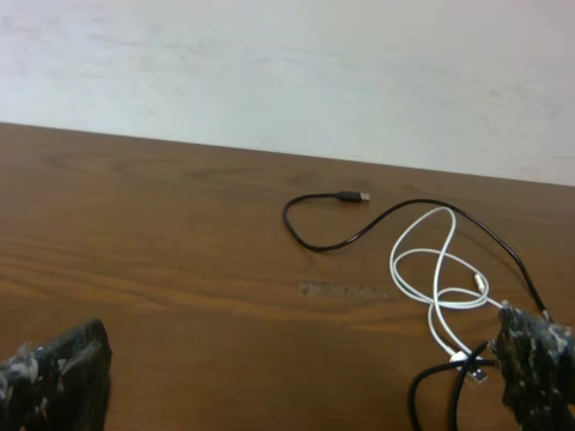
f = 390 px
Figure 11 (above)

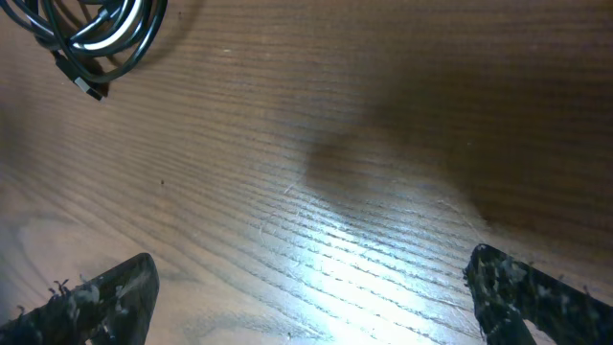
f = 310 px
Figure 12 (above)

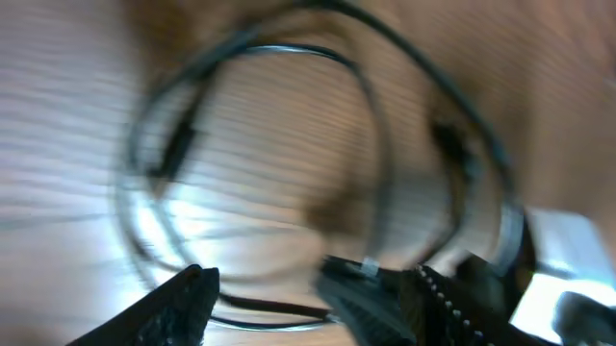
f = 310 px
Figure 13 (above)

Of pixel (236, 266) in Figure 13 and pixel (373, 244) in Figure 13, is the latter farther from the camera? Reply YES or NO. YES
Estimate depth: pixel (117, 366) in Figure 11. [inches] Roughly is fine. It's 11 in away.
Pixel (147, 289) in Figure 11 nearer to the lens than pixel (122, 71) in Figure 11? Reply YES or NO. YES
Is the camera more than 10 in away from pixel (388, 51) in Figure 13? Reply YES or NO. NO
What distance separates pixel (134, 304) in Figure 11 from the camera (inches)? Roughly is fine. Somewhere near 13 in.
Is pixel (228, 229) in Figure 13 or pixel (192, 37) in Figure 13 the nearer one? Looks like pixel (192, 37) in Figure 13.
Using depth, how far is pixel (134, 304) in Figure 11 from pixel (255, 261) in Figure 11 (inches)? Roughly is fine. Around 5 in.
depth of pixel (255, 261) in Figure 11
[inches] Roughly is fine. I'd say 15 in.
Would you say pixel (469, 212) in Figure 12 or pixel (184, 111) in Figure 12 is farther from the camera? Pixel (184, 111) in Figure 12, it's more distant.
